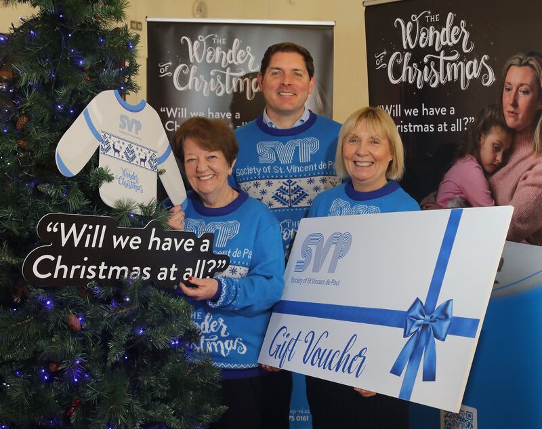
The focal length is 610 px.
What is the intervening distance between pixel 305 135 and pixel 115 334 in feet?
5.56

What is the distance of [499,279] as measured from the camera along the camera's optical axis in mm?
2754

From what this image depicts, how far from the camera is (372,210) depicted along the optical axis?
8.12 ft

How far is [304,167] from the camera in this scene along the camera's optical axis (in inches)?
122

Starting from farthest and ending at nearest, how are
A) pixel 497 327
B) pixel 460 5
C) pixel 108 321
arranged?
pixel 460 5
pixel 497 327
pixel 108 321

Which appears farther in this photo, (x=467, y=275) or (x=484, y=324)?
(x=484, y=324)

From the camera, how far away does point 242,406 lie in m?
2.35

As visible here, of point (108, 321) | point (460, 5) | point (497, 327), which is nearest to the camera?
point (108, 321)

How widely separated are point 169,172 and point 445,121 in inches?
75.6

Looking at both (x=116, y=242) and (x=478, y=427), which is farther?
(x=478, y=427)

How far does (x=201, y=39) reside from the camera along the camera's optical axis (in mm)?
3818

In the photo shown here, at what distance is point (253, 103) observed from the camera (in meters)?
3.87

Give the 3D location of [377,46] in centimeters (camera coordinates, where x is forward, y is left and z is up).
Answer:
(368, -65, 102)

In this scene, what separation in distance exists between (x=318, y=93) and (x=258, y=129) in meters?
0.84

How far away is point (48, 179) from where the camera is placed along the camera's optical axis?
5.85 ft

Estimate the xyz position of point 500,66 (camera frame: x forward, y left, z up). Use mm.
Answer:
(3381, -1277, 822)

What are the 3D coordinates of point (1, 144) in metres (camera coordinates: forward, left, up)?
(1.73, 0.77, 0.20)

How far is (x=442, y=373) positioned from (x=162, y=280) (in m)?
0.91

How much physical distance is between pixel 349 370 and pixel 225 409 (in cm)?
44

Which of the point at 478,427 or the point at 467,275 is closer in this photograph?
the point at 467,275

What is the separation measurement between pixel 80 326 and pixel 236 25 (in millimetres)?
2609

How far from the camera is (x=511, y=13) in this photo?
11.0 ft

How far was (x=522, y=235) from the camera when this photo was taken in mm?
3256
